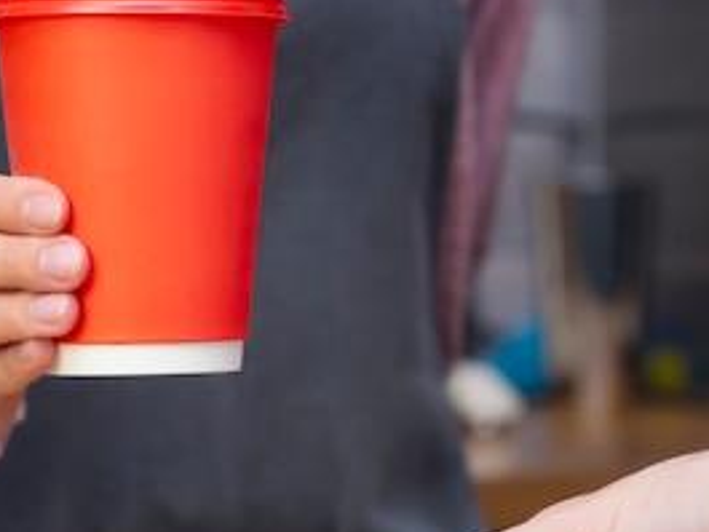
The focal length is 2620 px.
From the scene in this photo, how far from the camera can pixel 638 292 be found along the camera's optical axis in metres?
2.61

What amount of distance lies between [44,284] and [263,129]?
0.30 ft

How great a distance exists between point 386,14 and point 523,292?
149 centimetres

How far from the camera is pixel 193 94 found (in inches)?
33.5

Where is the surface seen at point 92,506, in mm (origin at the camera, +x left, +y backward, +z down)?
(139, -1390, 128)

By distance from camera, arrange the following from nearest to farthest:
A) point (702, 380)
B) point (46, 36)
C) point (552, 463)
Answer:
point (46, 36), point (552, 463), point (702, 380)

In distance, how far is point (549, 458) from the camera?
206 centimetres

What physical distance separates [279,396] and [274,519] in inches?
2.6

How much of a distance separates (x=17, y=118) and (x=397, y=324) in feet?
1.99

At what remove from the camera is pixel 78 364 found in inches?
34.2

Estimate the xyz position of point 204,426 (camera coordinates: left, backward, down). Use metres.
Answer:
(0.08, -1.41, 0.09)

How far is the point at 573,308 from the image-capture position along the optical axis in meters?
2.60

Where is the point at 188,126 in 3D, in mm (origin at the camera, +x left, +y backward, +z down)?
(54, -855, -45)

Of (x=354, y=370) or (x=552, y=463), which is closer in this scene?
(x=354, y=370)

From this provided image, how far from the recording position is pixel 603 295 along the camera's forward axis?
8.48ft

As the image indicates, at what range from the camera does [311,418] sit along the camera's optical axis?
56.3 inches

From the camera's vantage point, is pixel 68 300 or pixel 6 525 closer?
pixel 68 300

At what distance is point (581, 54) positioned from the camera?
2.95 meters

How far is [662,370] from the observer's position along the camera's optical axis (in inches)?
107

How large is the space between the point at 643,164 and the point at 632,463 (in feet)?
2.73

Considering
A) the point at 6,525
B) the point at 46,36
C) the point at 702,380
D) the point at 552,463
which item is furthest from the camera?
the point at 702,380

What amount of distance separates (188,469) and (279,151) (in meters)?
0.18

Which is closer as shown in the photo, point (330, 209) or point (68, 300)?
point (68, 300)
